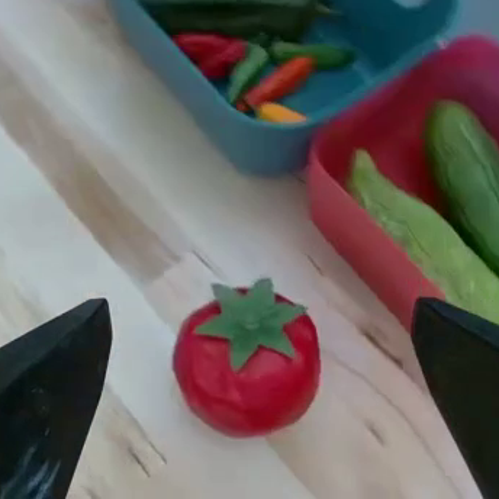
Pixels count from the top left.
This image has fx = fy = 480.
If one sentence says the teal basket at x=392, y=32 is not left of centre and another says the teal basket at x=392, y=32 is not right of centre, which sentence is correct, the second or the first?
the first

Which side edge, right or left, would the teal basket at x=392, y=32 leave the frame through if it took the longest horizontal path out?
left

